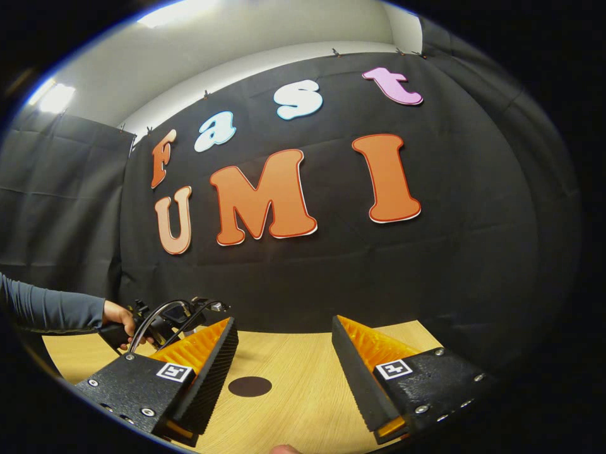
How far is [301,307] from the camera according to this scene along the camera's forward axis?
23.45 inches

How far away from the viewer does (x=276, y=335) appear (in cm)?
61.3

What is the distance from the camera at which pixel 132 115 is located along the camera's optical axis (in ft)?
4.911

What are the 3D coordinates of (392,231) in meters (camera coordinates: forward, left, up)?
(0.519, -0.248, -0.011)

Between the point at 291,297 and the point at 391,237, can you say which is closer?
the point at 391,237

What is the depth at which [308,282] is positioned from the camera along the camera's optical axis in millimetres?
589

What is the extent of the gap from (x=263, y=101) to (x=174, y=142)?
1.800 feet

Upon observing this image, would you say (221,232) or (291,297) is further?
(221,232)

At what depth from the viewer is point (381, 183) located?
52.6 cm

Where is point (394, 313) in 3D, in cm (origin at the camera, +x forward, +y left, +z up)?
(52.1, -28.7, -29.3)

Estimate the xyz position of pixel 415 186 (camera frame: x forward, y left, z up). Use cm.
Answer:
(49.8, -31.7, 12.8)

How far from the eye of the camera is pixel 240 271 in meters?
0.654

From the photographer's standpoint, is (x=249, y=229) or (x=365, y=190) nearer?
(x=365, y=190)

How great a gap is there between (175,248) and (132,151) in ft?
3.078

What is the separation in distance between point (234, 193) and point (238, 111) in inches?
17.38

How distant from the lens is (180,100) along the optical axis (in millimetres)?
1062

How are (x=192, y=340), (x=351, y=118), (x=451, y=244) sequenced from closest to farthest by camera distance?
(x=192, y=340), (x=451, y=244), (x=351, y=118)

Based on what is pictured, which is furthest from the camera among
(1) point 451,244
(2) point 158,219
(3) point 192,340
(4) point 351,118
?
(2) point 158,219

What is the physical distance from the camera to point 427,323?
1.598 ft

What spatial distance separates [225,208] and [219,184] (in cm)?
11.0

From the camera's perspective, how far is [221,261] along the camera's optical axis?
26.69 inches

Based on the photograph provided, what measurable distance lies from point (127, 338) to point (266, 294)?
0.466 metres

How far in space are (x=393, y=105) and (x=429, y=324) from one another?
0.808m
